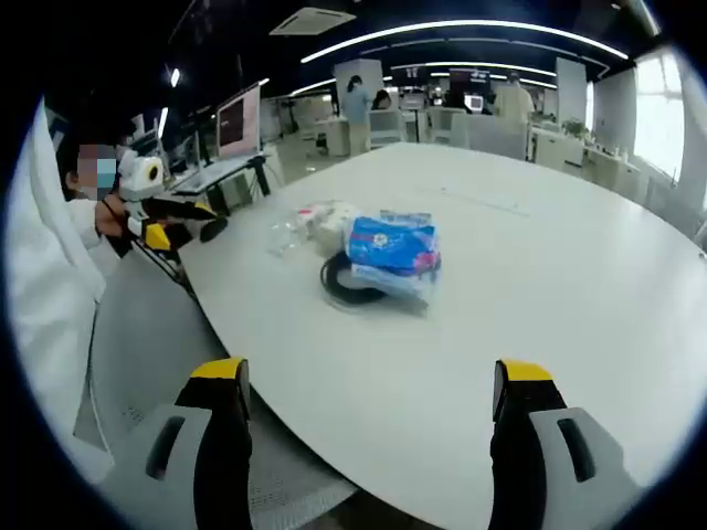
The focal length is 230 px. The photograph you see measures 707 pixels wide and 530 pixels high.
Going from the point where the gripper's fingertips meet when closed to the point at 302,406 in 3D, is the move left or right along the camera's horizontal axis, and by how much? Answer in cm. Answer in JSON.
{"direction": "left", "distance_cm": 7.8}

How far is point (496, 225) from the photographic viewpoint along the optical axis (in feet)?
1.41

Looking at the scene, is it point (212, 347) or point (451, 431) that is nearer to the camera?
point (451, 431)

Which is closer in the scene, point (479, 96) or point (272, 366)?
point (272, 366)

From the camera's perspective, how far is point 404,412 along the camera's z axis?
0.19 metres

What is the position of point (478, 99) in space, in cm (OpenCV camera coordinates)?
(160.6, -225.6, 249.9)

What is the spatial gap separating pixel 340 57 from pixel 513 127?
17.652 ft

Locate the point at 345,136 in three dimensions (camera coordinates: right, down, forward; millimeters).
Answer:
(-400, -2286, 3985)

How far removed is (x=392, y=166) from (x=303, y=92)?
5413 mm

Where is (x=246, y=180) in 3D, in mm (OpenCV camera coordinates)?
(-1099, -709, 1869)

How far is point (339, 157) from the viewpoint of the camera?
4.23 metres

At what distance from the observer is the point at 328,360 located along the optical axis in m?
0.25

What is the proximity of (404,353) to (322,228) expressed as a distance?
0.801 feet

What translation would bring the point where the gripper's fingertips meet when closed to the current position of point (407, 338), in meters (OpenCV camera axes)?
(0.036, 0.039, 0.132)

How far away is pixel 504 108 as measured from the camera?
1935 mm

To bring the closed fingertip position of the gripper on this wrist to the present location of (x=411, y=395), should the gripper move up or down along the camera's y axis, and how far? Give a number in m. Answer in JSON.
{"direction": "down", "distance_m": 0.083}

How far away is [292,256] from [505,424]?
0.41m

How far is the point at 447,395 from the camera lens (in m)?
0.20

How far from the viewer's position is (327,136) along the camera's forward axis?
4280 millimetres

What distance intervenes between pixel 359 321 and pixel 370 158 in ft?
2.77

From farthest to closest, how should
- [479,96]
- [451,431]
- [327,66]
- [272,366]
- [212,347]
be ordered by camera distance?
[327,66] → [479,96] → [212,347] → [272,366] → [451,431]

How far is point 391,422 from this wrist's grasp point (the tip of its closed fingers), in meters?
0.12

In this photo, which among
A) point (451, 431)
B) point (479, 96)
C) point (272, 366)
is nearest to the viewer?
point (451, 431)

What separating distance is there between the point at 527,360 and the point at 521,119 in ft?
9.21

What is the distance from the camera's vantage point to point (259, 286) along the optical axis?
1.192ft

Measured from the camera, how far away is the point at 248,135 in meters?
0.62
